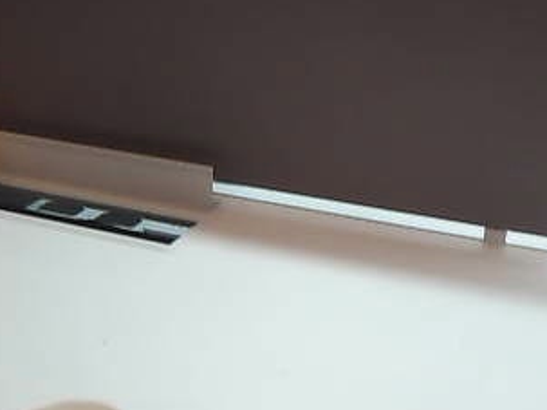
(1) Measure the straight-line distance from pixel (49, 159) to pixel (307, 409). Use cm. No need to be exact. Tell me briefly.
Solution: Straight-line distance, pixel (49, 159) to pixel (307, 409): 55 cm.
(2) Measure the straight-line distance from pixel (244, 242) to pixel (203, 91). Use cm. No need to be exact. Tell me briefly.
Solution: Straight-line distance, pixel (244, 242) to pixel (203, 91): 18 cm.
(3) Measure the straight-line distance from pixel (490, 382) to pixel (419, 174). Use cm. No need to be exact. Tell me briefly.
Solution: Straight-line distance, pixel (490, 382) to pixel (419, 174): 28 cm.
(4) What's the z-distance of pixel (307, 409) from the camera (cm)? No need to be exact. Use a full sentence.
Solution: The distance from the camera to pixel (307, 409) is 62 cm.
